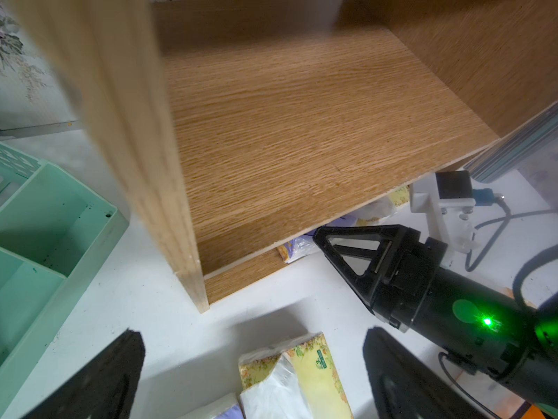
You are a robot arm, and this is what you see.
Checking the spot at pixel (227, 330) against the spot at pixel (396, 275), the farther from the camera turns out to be the spot at pixel (227, 330).
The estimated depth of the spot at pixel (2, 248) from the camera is eighteen centimetres.
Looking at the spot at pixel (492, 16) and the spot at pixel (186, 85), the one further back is the spot at pixel (492, 16).
